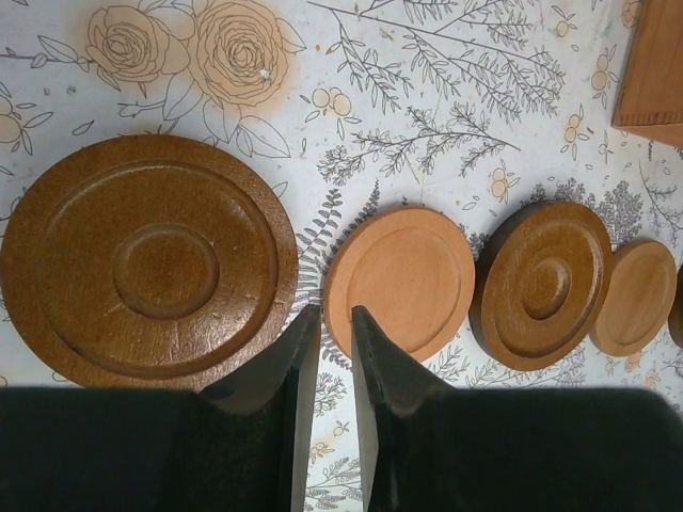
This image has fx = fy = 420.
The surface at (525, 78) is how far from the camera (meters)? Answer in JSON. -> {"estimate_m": 0.23}
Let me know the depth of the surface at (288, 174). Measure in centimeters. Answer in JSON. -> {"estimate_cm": 19}
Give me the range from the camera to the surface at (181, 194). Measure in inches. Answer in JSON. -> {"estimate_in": 6}
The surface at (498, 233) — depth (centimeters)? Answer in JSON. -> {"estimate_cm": 24}
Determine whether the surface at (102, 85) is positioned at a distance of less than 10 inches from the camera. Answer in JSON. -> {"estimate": true}
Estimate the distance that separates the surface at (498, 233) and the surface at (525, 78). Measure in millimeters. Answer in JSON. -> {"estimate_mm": 86}
